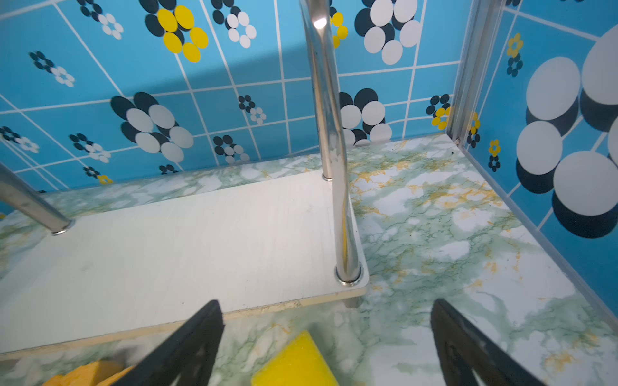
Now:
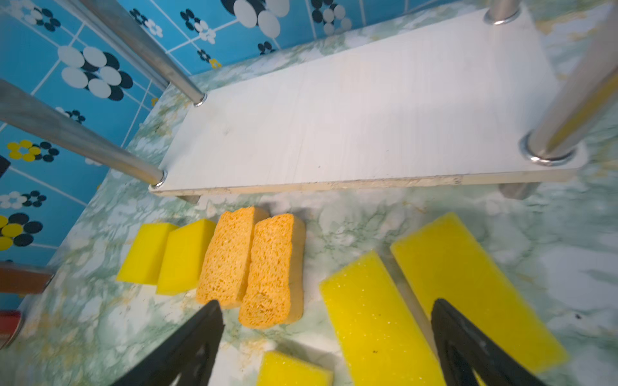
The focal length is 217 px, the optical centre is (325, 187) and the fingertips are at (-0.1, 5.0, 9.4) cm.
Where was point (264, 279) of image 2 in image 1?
out of view
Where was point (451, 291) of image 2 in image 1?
out of view
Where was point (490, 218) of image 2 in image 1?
[336, 329]
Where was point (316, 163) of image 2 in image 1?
[181, 300]
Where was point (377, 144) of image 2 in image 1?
[239, 276]
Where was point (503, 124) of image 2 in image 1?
[326, 257]
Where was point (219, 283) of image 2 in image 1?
out of view
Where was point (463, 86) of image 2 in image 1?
[306, 225]
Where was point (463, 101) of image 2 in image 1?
[305, 237]
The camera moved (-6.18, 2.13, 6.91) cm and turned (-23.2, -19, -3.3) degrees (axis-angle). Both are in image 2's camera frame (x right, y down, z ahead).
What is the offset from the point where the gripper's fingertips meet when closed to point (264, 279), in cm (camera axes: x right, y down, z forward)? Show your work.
Match in image 1: out of view, so can't triangulate
Estimated depth ≈ 23.7 cm
Right of the camera ≈ -6.7 cm
Down from the camera ≈ 9.6 cm
From the fingertips = (right, down, depth) - fingertips = (-6.7, 9.6, 23.7) - (-0.1, 5.0, 9.4) = (-6.6, 4.6, 14.3) cm
Between the fingers? no
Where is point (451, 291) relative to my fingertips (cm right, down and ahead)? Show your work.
Match in image 1: out of view, so can't triangulate
Estimated depth ≈ 17.8 cm
Right of the camera ≈ 10.3 cm
Down from the camera ≈ 8.1 cm
From the fingertips = (right, down, depth) - fingertips = (10.3, 8.1, 17.8) - (-0.1, 5.0, 9.4) = (10.4, 3.1, 8.4) cm
Between the fingers? no
